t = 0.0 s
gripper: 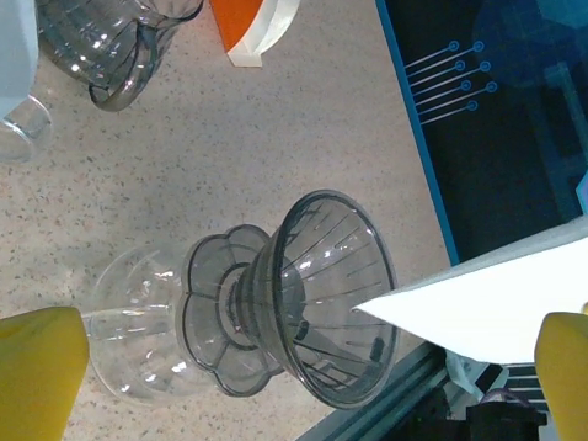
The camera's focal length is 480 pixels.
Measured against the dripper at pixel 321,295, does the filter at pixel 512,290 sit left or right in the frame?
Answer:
right
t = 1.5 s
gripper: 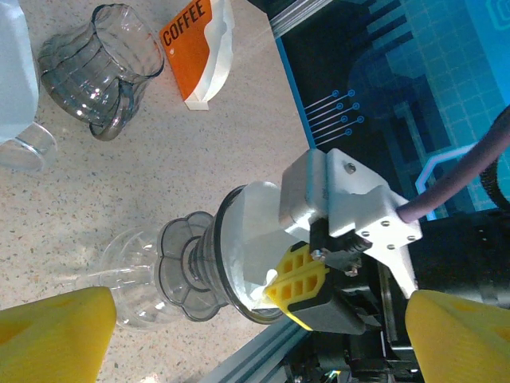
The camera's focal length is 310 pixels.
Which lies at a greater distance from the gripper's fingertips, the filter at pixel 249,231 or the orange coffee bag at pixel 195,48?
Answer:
the orange coffee bag
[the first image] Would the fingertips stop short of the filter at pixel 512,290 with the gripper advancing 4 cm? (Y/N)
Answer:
Y
